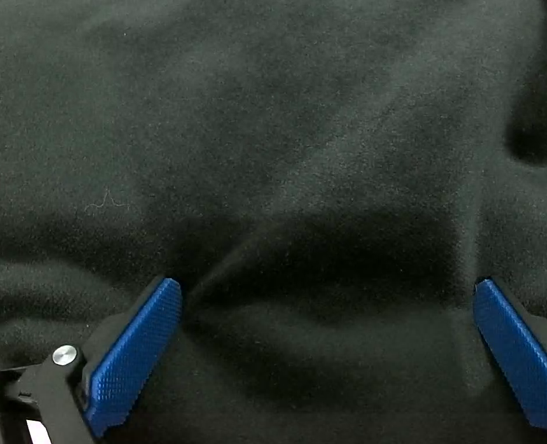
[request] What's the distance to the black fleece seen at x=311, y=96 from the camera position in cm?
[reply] 12.5
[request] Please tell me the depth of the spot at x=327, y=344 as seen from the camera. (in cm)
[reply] 10.8
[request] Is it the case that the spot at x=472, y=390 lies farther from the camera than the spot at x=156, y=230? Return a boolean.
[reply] false
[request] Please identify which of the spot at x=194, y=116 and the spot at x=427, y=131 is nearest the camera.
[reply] spot at x=427, y=131
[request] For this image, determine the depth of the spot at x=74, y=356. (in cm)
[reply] 7.5
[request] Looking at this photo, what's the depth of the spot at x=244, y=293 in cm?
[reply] 11.7
